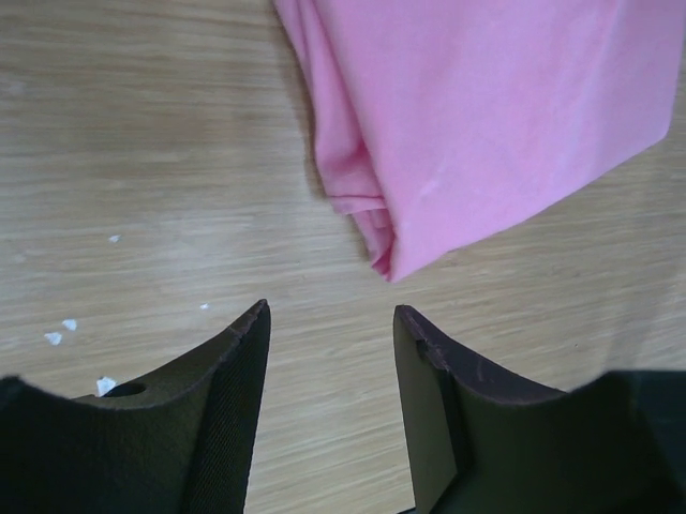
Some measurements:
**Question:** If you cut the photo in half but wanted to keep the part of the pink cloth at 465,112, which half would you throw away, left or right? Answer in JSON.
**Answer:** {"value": "left"}

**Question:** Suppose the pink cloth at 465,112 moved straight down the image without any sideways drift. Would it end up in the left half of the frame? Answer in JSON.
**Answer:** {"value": "no"}

